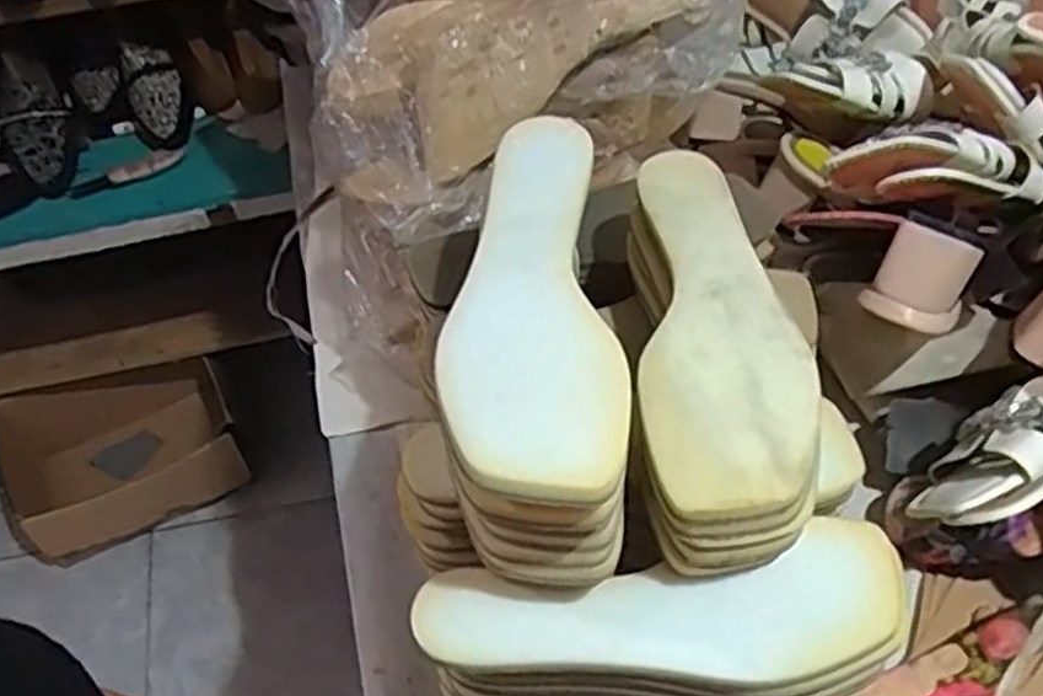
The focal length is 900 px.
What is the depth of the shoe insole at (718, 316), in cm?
45.5
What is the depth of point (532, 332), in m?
0.41
